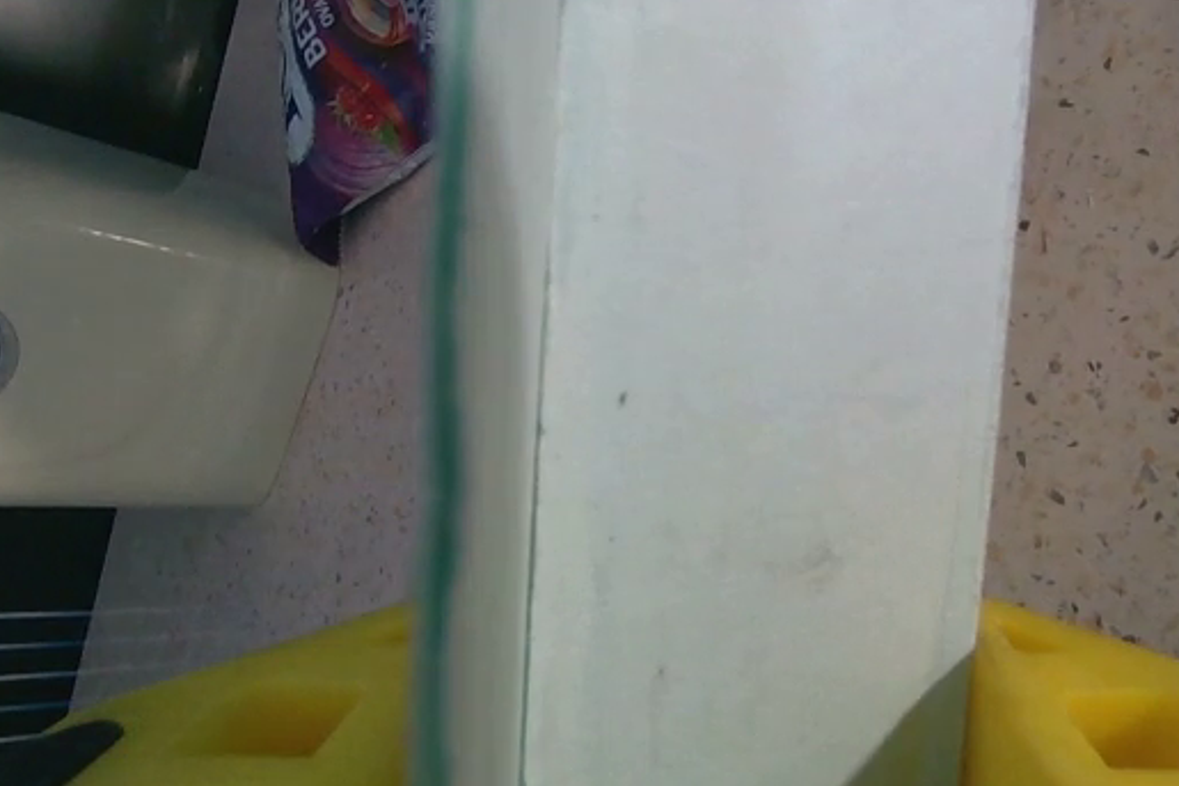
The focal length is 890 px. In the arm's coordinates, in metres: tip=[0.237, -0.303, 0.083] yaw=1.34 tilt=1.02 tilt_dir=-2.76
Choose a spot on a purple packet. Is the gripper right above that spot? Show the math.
Purple packet: pixel (358, 17)
Spot straight below the gripper: (1021, 624)
Offset right in the picture: about -0.202 m
Offset up in the picture: about 0.193 m
Picture right, in the arm's axes = (cos(yaw), sin(yaw)) = (cos(1.34), sin(1.34)) = (0.229, 0.973)
Picture up, in the arm's axes = (-sin(yaw), cos(yaw)) = (-0.973, 0.229)
Move = offset right * picture right + offset up * picture up = -0.202 * (0.229, 0.973) + 0.193 * (-0.973, 0.229) = (-0.234, -0.152) m
Goal = tip + move = (0.237, -0.303) + (-0.234, -0.152) = (0.003, -0.455) m
Length of the move = sqrt((-0.234)^2 + (-0.152)^2) = 0.279 m
Lined up (within 0.02 m)? 0.279 >= 0.02, so no
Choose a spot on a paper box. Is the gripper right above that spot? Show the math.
Paper box: pixel (747, 223)
Spot straight below the gripper: (1021, 624)
Offset right in the picture: about 0.025 m, after correcting for the viewing angle (in raw pixels, the point is left of the landing spot)
Offset up in the picture: about 0.033 m
Picture right, in the arm's axes = (cos(yaw), sin(yaw)) = (cos(1.34), sin(1.34)) = (0.229, 0.973)
Picture up, in the arm's axes = (-sin(yaw), cos(yaw)) = (-0.973, 0.229)
Move = offset right * picture right + offset up * picture up = 0.025 * (0.229, 0.973) + 0.033 * (-0.973, 0.229) = (-0.026, 0.032) m
Goal = tip + move = (0.237, -0.303) + (-0.026, 0.032) = (0.211, -0.271) m
Length of the move = sqrt((-0.026)^2 + 0.032^2) = 0.041 m
Lined up (within 0.02 m)? 0.041 >= 0.02, so no
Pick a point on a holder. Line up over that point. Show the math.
Holder: pixel (129, 338)
Spot straight below the gripper: (1021, 624)
Offset right in the picture: about -0.282 m
Offset up in the picture: about 0.086 m
Picture right, in the arm's axes = (cos(yaw), sin(yaw)) = (cos(1.34), sin(1.34)) = (0.229, 0.973)
Picture up, in the arm's axes = (-sin(yaw), cos(yaw)) = (-0.973, 0.229)
Move = offset right * picture right + offset up * picture up = -0.282 * (0.229, 0.973) + 0.086 * (-0.973, 0.229) = (-0.148, -0.255) m
Goal = tip + move = (0.237, -0.303) + (-0.148, -0.255) = (0.089, -0.558) m
Length of the move = sqrt((-0.148)^2 + (-0.255)^2) = 0.295 m
Lined up already (within 0.02 m)? 0.295 >= 0.02, so no
